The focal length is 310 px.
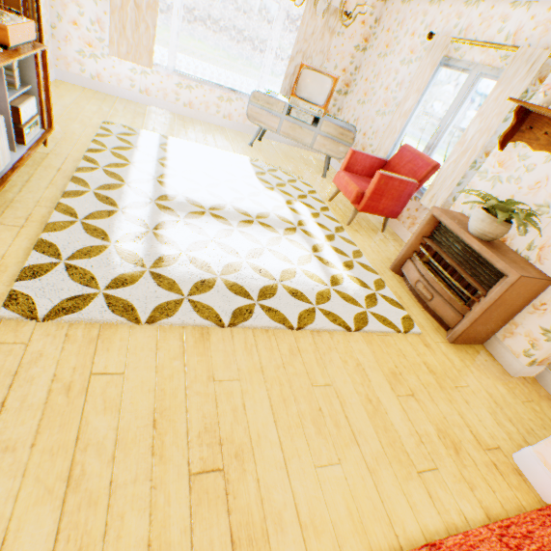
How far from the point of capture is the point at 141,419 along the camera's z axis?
1603mm

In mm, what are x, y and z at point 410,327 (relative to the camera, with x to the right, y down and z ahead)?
(1328, 514, 3062)

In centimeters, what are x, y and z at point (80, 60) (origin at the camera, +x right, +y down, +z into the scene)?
(-339, -374, 534)

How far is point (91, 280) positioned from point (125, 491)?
4.58ft

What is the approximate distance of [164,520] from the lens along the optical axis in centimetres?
132

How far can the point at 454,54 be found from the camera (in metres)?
4.40

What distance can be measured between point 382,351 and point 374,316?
0.40m

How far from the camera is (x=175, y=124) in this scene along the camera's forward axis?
562 centimetres

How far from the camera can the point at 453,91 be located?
56897 mm

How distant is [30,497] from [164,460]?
53cm

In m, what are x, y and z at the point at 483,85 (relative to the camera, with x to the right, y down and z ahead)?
(35.81, -32.66, 54.22)

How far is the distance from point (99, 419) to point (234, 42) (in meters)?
76.9

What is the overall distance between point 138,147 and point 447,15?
4843mm

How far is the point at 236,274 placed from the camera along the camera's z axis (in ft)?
9.08

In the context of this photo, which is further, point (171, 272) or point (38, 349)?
point (171, 272)

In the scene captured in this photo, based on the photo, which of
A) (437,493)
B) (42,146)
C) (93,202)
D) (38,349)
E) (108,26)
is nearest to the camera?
(38,349)

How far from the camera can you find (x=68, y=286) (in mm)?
2064

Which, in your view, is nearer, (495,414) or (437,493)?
(437,493)

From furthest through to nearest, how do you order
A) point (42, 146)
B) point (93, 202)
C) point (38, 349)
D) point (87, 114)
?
point (87, 114) > point (42, 146) > point (93, 202) > point (38, 349)

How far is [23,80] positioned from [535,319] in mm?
5410

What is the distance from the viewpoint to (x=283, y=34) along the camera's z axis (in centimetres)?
6061

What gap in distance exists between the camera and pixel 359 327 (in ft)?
9.12
